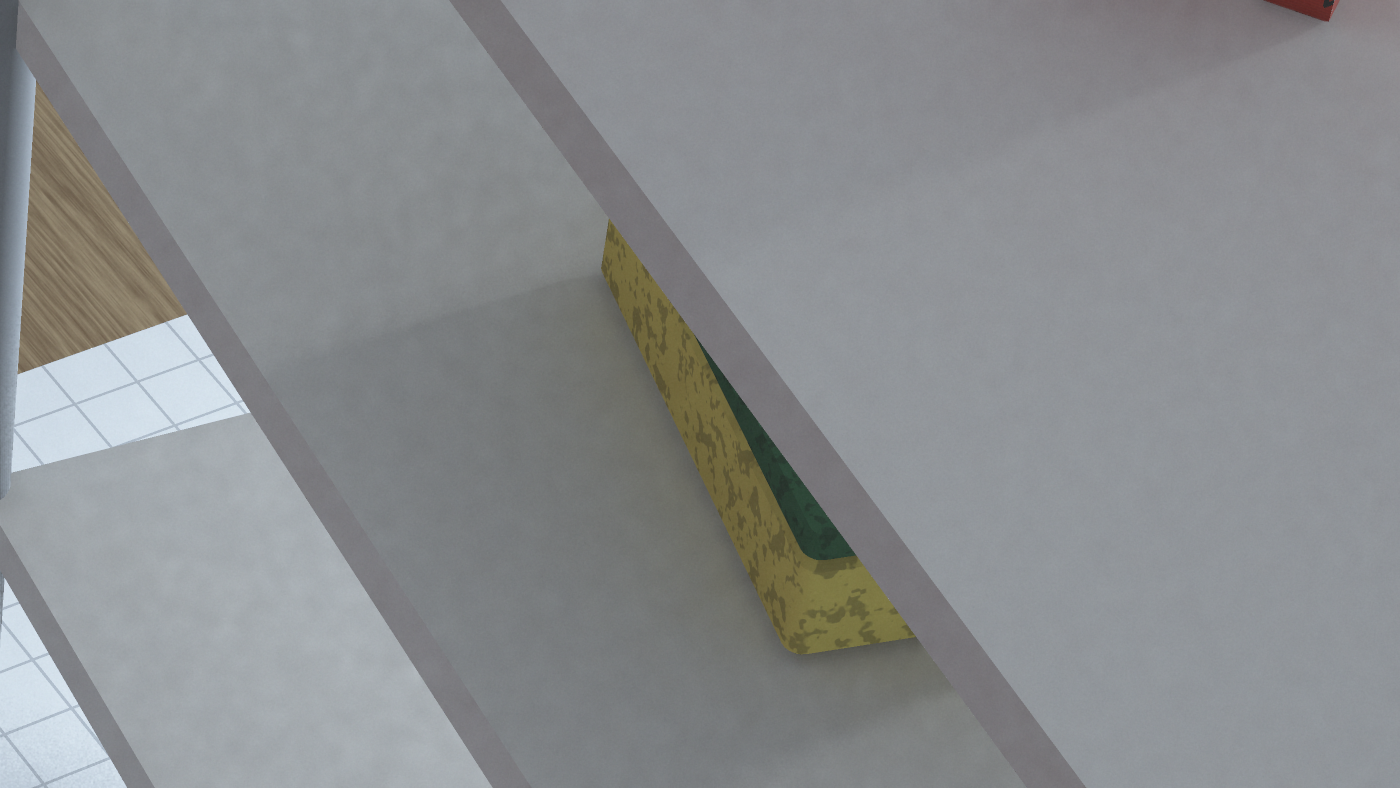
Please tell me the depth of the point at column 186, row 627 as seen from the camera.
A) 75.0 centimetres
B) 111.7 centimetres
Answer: B) 111.7 centimetres
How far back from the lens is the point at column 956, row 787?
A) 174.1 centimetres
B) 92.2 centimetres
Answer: B) 92.2 centimetres
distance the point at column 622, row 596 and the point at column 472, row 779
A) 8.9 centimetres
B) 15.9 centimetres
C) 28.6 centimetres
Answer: B) 15.9 centimetres
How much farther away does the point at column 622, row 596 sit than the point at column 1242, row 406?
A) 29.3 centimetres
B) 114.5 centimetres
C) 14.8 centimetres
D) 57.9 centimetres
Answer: C) 14.8 centimetres
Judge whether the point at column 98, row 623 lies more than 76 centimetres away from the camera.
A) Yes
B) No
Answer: A) Yes
